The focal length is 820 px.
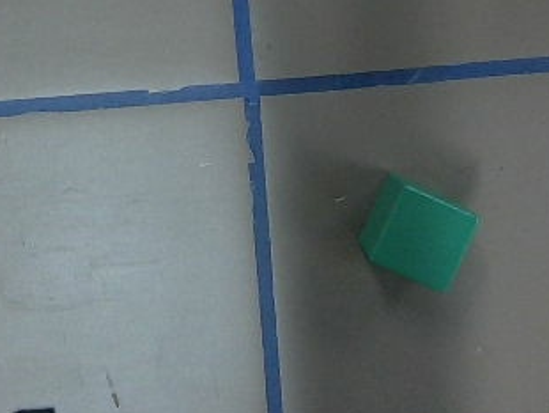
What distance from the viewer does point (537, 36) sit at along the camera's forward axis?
19.95 inches

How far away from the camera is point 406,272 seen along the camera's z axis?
477 mm

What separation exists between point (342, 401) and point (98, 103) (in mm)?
247

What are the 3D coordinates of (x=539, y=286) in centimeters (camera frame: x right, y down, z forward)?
(16.8, 5.0, 53.9)

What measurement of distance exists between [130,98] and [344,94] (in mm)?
133

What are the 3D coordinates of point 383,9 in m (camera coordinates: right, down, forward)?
(0.067, -0.121, 0.499)

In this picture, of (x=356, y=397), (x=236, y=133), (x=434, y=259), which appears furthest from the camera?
(x=356, y=397)

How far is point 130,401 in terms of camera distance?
1.777 feet

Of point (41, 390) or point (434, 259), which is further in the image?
point (41, 390)

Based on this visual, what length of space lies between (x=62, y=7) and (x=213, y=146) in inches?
4.94

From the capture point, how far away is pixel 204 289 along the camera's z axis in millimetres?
529

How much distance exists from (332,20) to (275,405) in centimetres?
24.9

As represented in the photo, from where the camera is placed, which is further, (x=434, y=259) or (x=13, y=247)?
(x=13, y=247)

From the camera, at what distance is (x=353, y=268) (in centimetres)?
53.1

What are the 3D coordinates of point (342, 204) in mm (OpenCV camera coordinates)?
(43, -1, 522)

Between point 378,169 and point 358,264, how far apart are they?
62mm

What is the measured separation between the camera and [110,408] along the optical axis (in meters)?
0.54

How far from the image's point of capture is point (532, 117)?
51.7 centimetres

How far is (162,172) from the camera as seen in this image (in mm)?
512

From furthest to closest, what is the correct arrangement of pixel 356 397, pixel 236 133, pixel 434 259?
1. pixel 356 397
2. pixel 236 133
3. pixel 434 259

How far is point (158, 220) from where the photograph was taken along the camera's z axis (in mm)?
518

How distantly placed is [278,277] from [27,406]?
0.18 m

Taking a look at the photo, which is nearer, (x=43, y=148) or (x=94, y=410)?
(x=43, y=148)
